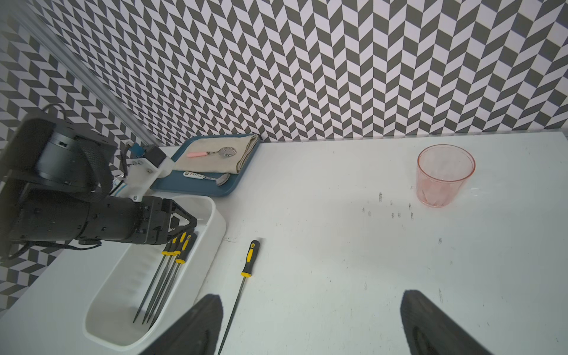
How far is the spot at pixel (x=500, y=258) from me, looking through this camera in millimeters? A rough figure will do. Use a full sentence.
The estimated depth of the spot at pixel (x=500, y=258) from the camera is 281 mm.
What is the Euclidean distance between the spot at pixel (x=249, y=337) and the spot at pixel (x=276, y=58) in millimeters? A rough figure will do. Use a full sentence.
The segment joining the spot at pixel (x=249, y=337) and the spot at pixel (x=276, y=58) has a length of 490 mm.
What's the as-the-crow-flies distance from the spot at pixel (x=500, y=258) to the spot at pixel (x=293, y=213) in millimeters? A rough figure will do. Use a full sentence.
A straight line from the spot at pixel (x=500, y=258) to the spot at pixel (x=293, y=213) would be 324 mm long.
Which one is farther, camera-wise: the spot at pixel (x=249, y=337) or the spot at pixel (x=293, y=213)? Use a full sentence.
Of the spot at pixel (x=249, y=337) and the spot at pixel (x=293, y=213), the one farther from the camera is the spot at pixel (x=293, y=213).
